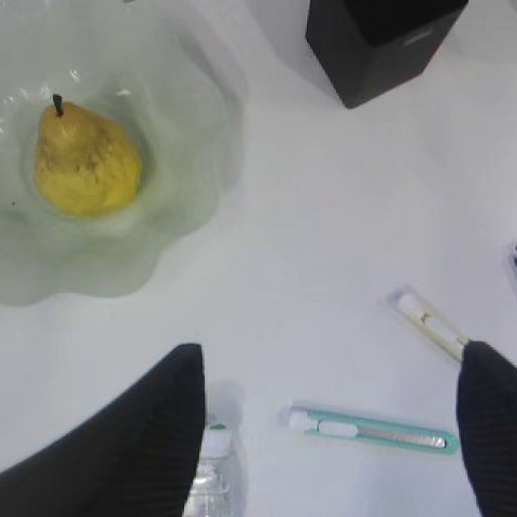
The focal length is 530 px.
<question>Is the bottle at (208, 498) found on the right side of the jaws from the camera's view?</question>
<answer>No</answer>
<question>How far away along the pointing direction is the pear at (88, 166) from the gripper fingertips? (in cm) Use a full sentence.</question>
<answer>The forward offset of the pear at (88, 166) from the gripper's fingertips along the gripper's pointing direction is 23.1 cm.</answer>
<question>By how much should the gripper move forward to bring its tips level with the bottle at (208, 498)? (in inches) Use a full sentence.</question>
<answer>The fingertips would draw level with the bottle at (208, 498) after a forward move of 7.4 in.</answer>
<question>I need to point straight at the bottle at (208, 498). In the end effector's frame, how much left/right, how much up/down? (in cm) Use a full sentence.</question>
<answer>The in-plane displacement from the gripper axis to the bottle at (208, 498) amounts to 8.5 cm left and 23.5 cm down.</answer>
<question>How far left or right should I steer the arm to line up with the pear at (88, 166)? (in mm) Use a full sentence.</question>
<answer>The left/right displacement of the pear at (88, 166) relative to the tool tip is 153 mm left.</answer>
